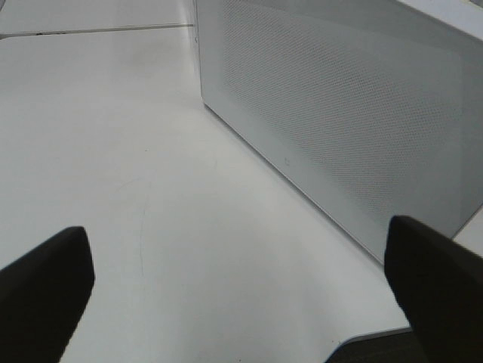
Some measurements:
Up or down, and how much, to bring the fingers in line with the white microwave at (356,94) in the wrist camera picture? In millimetres, please. Format: JSON Positive means down.
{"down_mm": -21}
What lateral offset do the fingertips have to make up to be aligned with the white microwave? In millimetres, please. Format: JSON Positive means left.
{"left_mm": -92}
Distance from the jaw tips to the white microwave along the approach axis? In millimetres, please. Format: JSON
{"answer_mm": 183}
